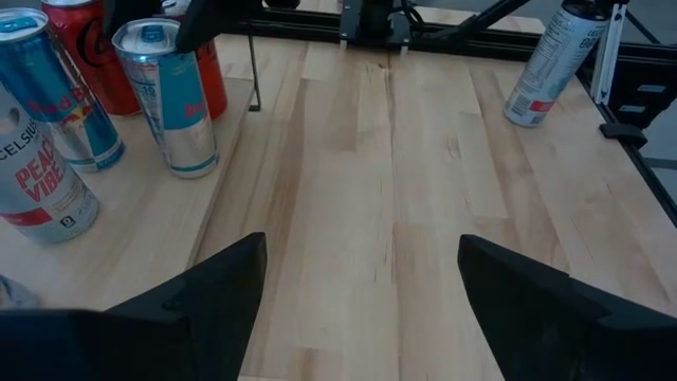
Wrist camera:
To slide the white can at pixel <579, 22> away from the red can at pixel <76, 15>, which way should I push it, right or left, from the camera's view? Right.
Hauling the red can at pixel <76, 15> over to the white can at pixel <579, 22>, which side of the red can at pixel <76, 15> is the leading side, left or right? Right.
